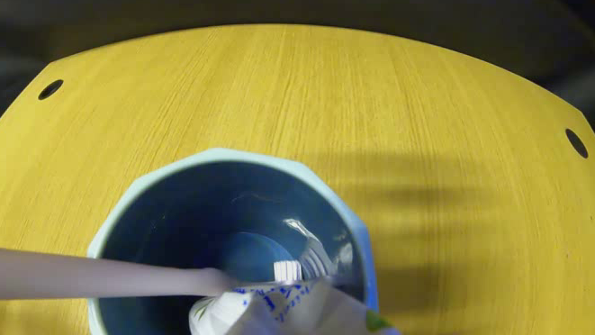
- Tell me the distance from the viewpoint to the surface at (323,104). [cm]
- 28.3 centimetres
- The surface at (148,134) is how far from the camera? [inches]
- 10.3 inches
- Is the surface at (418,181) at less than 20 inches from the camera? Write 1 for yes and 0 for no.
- 1
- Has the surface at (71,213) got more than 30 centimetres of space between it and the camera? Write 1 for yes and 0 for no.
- 0
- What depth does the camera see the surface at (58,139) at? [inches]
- 10.5 inches
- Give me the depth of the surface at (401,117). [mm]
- 277 millimetres
